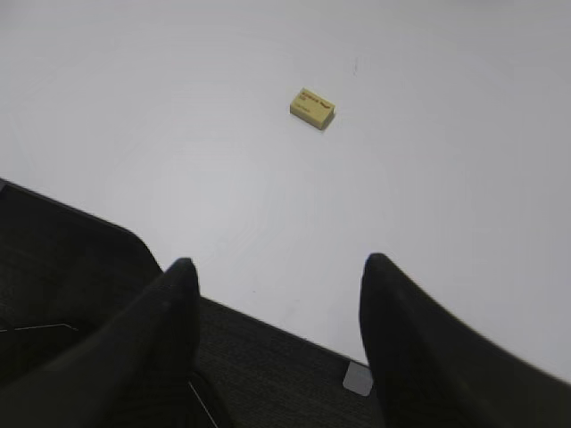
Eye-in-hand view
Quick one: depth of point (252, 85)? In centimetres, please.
37.9 cm
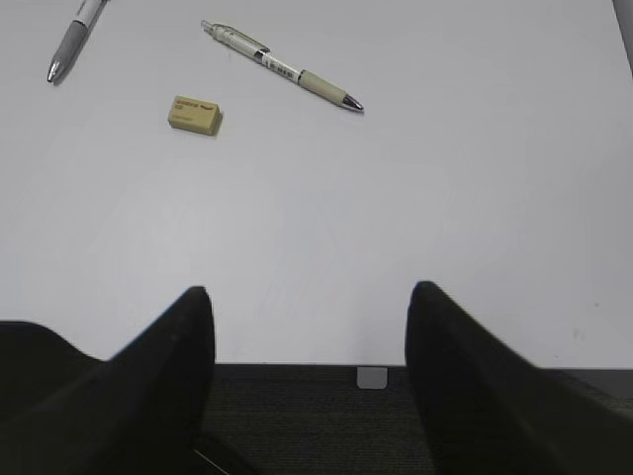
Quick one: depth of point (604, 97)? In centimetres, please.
38.4 cm
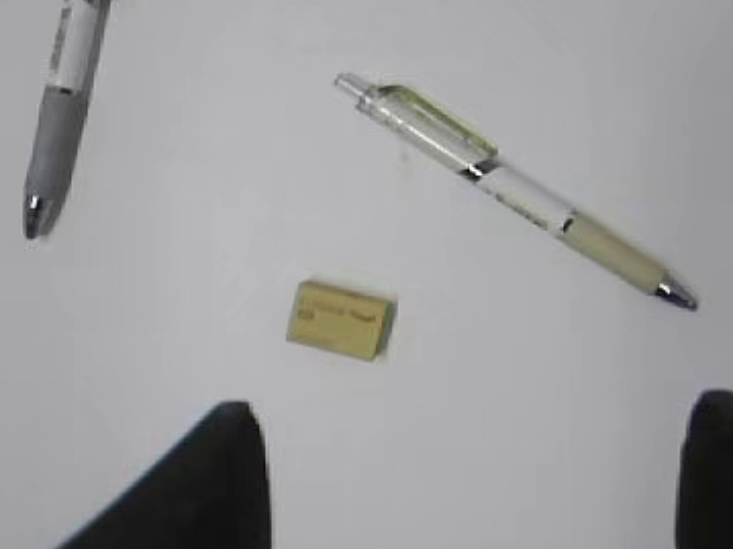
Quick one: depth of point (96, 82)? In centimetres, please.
36.4 cm
